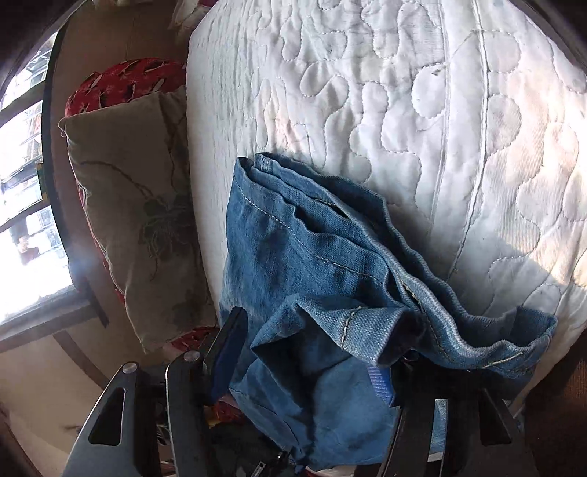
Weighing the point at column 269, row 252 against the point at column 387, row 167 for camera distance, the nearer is the point at column 387, row 167.
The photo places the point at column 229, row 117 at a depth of 7 inches.
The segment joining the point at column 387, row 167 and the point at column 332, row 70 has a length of 2 inches.
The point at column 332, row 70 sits 3 inches from the camera.
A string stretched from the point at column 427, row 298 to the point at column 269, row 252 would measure 4 inches.
